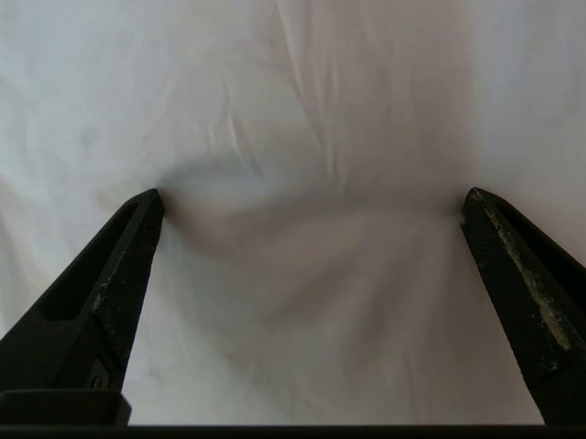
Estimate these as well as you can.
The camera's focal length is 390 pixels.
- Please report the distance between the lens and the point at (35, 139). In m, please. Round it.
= 0.31
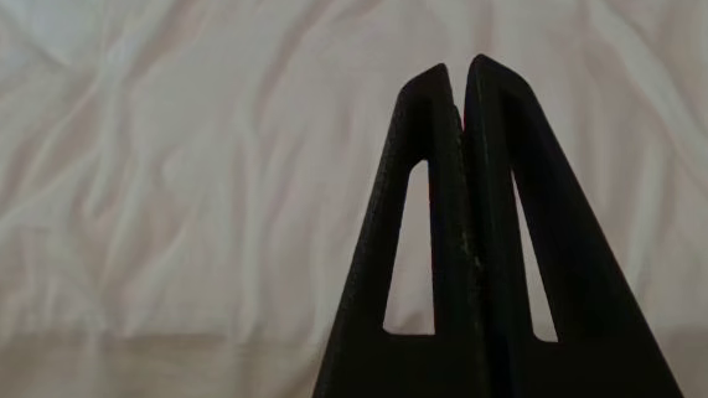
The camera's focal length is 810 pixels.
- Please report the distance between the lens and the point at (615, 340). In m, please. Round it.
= 0.09
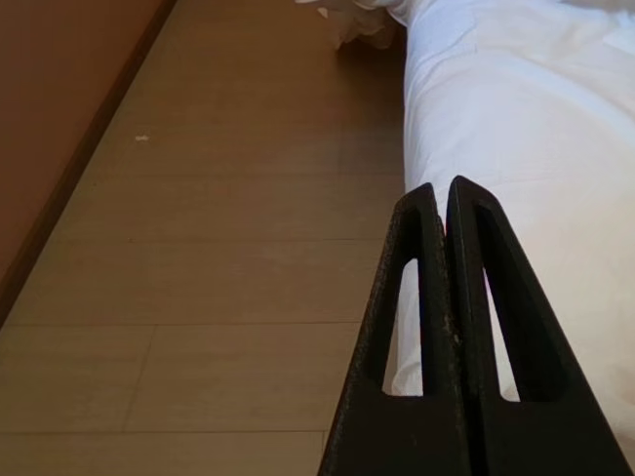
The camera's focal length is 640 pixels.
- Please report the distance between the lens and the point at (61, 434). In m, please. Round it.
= 1.02
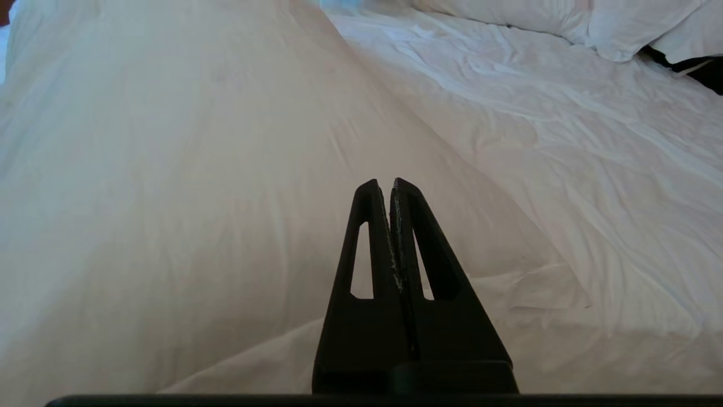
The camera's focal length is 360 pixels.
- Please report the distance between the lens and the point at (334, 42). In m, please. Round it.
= 0.34
